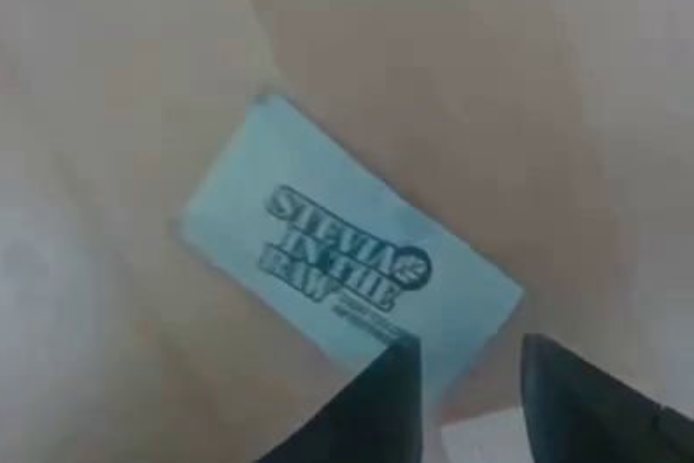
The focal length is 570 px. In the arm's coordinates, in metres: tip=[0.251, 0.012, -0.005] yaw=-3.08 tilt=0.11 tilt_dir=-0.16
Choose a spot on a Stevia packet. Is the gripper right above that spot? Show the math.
Stevia packet: pixel (353, 262)
Where the gripper would land: (467, 349)
Offset right in the image ≈ -0.023 m
Offset up in the image ≈ 0.018 m
Image right, in the arm's axes = (cos(yaw), sin(yaw)) = (cos(-3.08), sin(-3.08)) = (-0.998, -0.062)
Image up, in the arm's axes = (-sin(yaw), cos(yaw)) = (0.062, -0.998)
Move = offset right · image right + offset up · image up = -0.023 · (-0.998, -0.062) + 0.018 · (0.062, -0.998) = (0.024, -0.017) m
Target = tip + move = (0.251, 0.012) + (0.024, -0.017) = (0.275, -0.005) m
Distance to move = √(0.024² + (-0.017)²) = 0.029 m
Lined up (within 0.02 m)? 0.029 ≥ 0.02, so no
